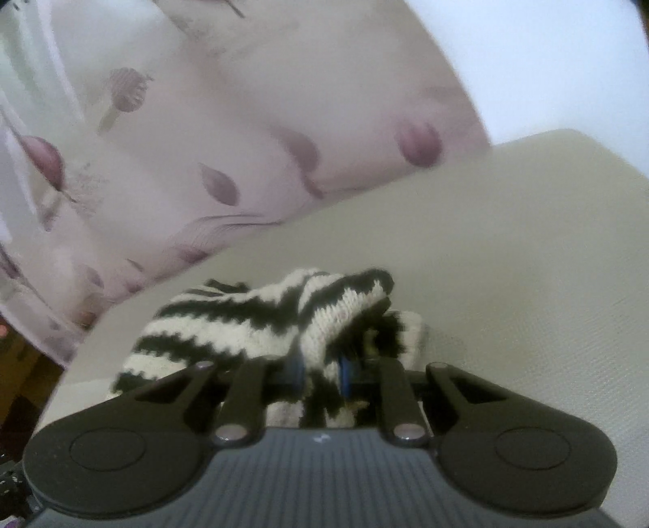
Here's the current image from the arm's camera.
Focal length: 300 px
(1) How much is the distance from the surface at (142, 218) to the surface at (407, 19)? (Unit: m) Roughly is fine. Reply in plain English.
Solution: My estimate is 0.53 m.
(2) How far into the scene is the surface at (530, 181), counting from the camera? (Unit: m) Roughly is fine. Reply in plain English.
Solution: It's 0.25 m away.
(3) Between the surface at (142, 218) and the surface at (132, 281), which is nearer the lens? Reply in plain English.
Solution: I'd say the surface at (142, 218).
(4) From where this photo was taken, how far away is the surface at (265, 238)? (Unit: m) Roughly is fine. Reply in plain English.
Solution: It's 0.46 m away.
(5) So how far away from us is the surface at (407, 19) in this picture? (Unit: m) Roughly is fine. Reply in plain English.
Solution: That's 0.26 m.
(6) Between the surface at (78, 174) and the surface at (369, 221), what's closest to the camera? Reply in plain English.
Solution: I'd say the surface at (369, 221).
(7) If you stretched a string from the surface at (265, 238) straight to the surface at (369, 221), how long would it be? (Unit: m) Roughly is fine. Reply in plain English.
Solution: Approximately 0.19 m.
